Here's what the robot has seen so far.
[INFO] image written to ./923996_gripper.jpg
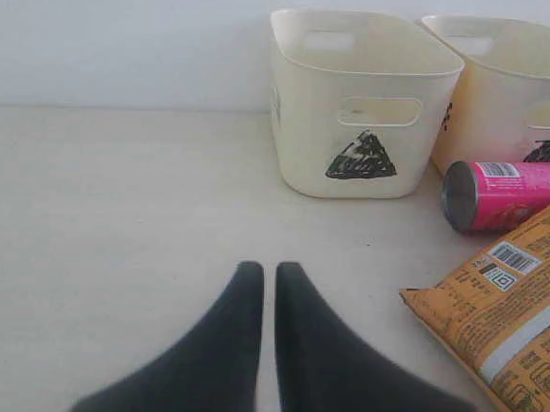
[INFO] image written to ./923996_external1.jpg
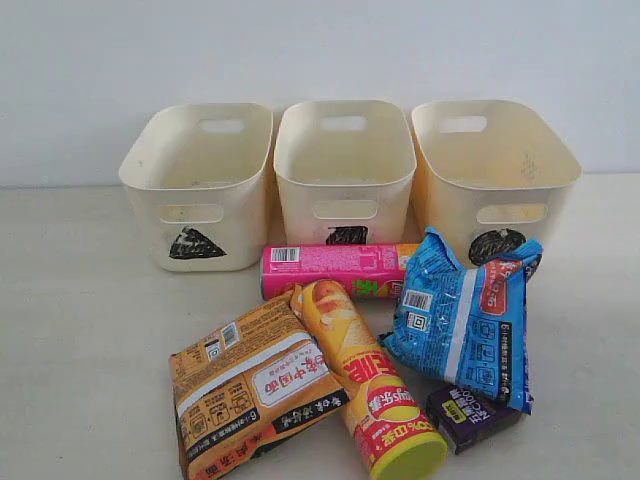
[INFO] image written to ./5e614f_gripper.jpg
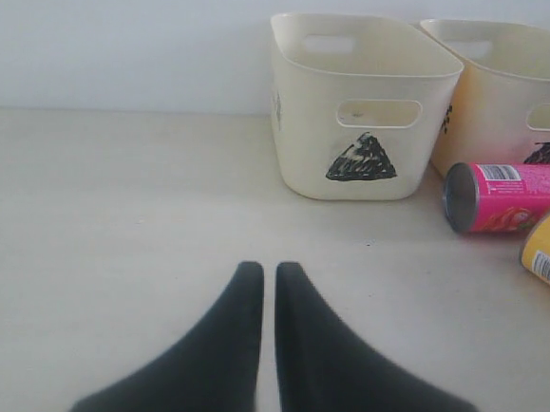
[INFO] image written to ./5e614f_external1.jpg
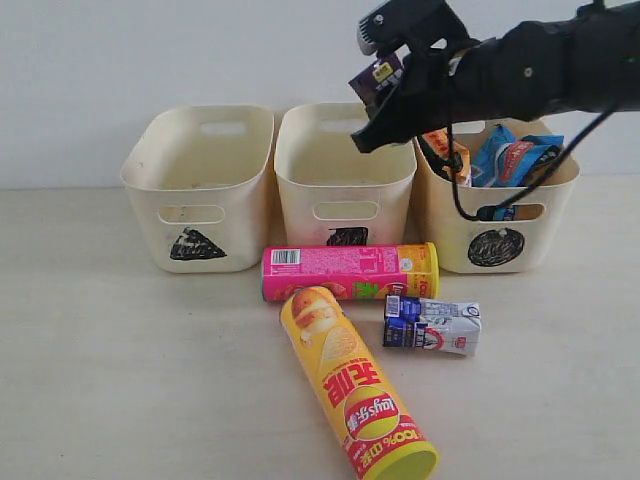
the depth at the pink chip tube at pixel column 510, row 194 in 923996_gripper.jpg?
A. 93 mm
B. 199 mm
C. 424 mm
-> C
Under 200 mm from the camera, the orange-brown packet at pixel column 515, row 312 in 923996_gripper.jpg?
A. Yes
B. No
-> B
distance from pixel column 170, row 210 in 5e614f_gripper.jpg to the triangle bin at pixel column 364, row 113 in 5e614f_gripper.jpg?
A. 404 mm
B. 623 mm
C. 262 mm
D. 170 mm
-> C
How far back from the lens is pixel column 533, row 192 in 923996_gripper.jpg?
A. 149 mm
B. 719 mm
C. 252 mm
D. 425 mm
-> D
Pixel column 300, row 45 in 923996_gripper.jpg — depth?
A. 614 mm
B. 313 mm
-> A
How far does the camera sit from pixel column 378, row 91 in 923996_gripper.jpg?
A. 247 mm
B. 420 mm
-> B
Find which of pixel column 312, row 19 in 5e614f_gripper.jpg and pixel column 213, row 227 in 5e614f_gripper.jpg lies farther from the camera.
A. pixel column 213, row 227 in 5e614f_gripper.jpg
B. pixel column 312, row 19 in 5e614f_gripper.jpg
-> B
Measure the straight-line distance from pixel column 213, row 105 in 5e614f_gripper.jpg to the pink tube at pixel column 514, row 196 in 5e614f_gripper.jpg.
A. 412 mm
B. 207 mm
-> A
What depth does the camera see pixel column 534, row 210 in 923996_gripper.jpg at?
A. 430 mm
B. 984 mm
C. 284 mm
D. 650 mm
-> A
